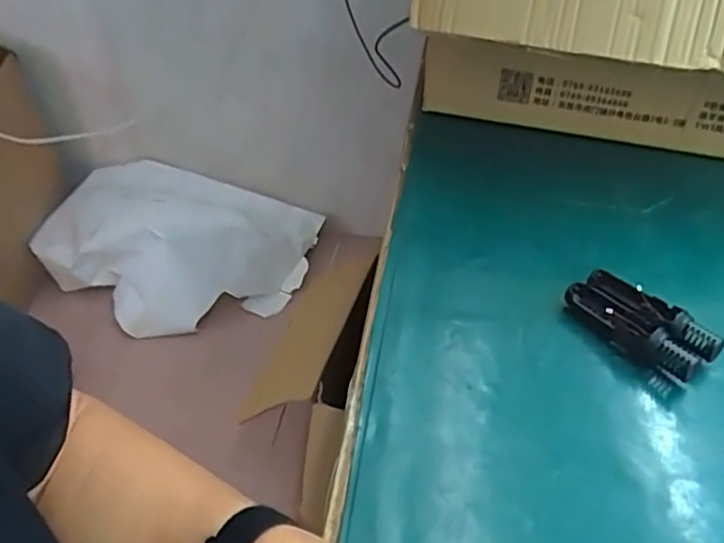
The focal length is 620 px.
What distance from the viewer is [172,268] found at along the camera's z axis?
5.091 ft

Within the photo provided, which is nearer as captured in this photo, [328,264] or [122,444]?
[122,444]

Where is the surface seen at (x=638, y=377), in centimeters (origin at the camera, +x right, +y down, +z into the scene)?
(22.8, 8.7, 49.3)

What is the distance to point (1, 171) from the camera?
1481mm

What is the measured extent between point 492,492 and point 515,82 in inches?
19.75

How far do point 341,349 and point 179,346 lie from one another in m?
0.729

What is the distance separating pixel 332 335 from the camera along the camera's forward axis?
5.676 feet

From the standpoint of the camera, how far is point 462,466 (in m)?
0.423

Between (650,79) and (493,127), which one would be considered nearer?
(650,79)

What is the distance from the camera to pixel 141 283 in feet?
5.126

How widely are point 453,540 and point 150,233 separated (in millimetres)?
1297

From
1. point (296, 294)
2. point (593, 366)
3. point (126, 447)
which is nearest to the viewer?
point (126, 447)

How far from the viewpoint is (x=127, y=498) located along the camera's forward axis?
35.8cm

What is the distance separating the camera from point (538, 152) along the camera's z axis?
836 millimetres

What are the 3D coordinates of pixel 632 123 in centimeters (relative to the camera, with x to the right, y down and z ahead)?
(33.7, -18.5, 75.2)

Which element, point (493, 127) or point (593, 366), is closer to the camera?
point (593, 366)

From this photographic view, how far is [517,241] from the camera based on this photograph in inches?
35.45

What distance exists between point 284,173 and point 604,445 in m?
1.561

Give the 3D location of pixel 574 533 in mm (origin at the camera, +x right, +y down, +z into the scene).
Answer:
(136, 167, 385)

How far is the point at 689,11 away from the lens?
24.95 inches

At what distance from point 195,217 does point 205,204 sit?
0.046 m

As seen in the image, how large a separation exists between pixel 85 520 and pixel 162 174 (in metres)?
1.409

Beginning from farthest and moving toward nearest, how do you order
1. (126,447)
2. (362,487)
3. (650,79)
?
1. (650,79)
2. (362,487)
3. (126,447)
